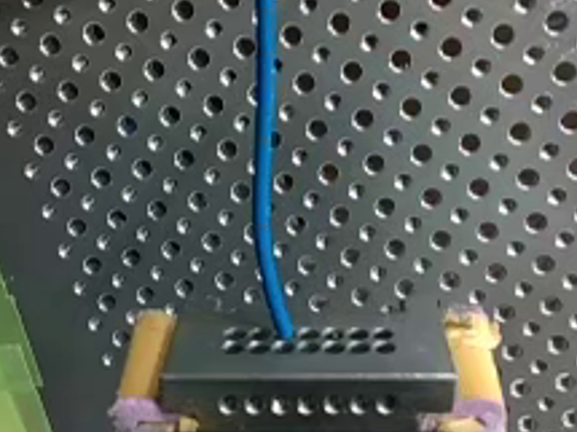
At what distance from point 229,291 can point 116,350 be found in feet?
0.221

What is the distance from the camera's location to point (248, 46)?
0.333 m

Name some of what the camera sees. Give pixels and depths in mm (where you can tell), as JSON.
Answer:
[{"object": "table", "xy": [562, 213], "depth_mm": 337}, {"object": "connector", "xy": [283, 317]}]

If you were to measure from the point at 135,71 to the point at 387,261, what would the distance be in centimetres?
13.5

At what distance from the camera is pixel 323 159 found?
13.49 inches

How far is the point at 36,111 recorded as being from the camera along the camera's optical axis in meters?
0.351

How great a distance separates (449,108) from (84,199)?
0.547 ft

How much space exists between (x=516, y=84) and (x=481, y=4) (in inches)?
1.39

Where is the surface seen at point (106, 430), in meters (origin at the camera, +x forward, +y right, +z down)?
(0.412, -0.093, 0.109)

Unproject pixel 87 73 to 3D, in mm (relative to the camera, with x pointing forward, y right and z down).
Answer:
(343, -85, -60)

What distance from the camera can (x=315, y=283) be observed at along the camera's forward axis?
36.3 centimetres

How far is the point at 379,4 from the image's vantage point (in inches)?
12.46

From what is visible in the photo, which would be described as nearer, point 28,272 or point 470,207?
point 470,207

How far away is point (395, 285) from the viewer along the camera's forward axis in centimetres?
36.0

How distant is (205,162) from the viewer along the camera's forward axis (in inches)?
13.78

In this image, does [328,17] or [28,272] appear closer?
[328,17]

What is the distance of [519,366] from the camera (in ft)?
1.198

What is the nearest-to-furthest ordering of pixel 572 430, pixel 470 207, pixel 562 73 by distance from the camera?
1. pixel 562 73
2. pixel 470 207
3. pixel 572 430
